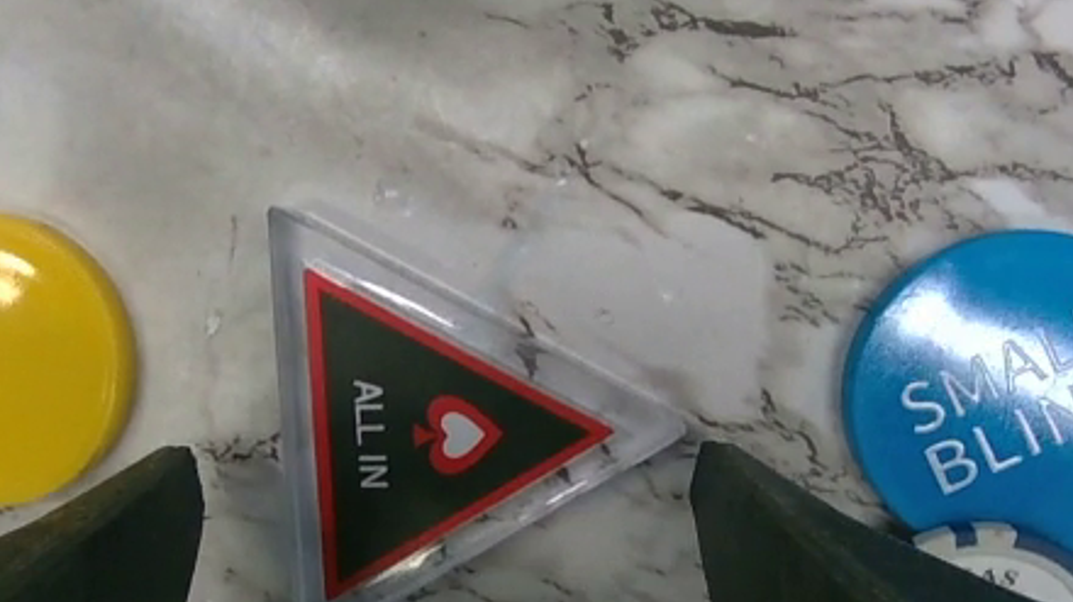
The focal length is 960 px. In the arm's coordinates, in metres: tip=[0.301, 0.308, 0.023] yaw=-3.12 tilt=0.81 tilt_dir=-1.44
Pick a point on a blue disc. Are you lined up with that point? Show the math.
Blue disc: pixel (1023, 391)
Where the gripper would land if lowered vertically: (445, 467)
Gap right in the picture ≈ 0.086 m
Gap up in the picture ≈ 0.012 m
Picture right, in the arm's axes = (cos(yaw), sin(yaw)) = (cos(-3.12), sin(-3.12)) = (-1.000, -0.022)
Picture up, in the arm's axes = (-sin(yaw), cos(yaw)) = (0.022, -1.000)
Move = gap right * picture right + gap up * picture up = 0.086 * (-1.000, -0.022) + 0.012 * (0.022, -1.000) = (-0.086, -0.014) m
Target = tip + move = (0.301, 0.308) + (-0.086, -0.014) = (0.215, 0.294) m
Distance to move = sqrt((-0.086)^2 + (-0.014)^2) = 0.087 m
Lined up (within 0.02 m)? 0.087 >= 0.02, so no
